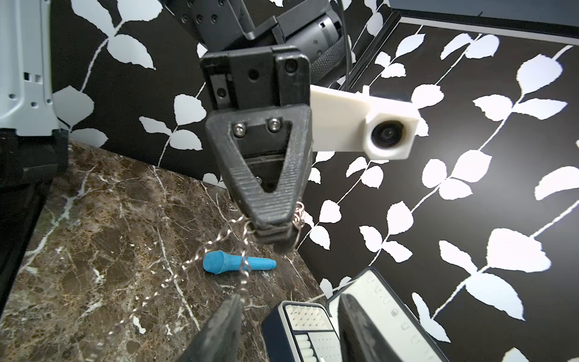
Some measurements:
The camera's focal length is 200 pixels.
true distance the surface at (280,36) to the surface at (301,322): 47.0 cm
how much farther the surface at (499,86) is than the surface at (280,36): 40.7 cm
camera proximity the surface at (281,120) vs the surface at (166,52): the surface at (281,120)
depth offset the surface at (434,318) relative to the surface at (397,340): 10.1 cm
